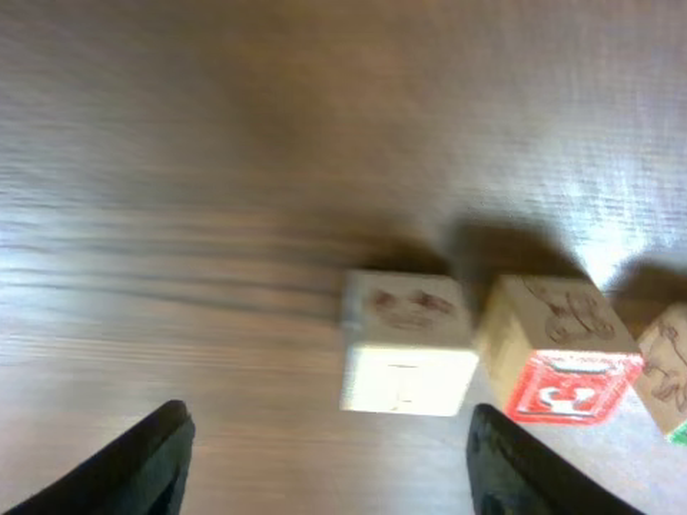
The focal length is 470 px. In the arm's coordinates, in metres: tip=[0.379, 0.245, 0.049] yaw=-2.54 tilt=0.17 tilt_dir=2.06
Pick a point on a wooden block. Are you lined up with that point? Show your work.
Wooden block: at (411, 355)
Going straight down, the gripper lands at: (330, 269)
Gap right in the image ~ 0.021 m
Gap up in the image ~ -0.005 m
Image right, in the arm's axes = (cos(yaw), sin(yaw)) = (cos(-2.54), sin(-2.54)) = (-0.824, -0.566)
Image up, in the arm's axes = (-sin(yaw), cos(yaw)) = (0.566, -0.824)
Move = gap right * image right + gap up * image up = 0.021 * (-0.824, -0.566) + (-0.005) * (0.566, -0.824) = (-0.020, -0.008) m
New position = tip + move = (0.379, 0.245) + (-0.020, -0.008) = (0.359, 0.237) m
Length of the move = sqrt((-0.020)**2 + (-0.008)**2) = 0.022 m
Lined up (within 0.02 m)? 0.022 >= 0.02, so no
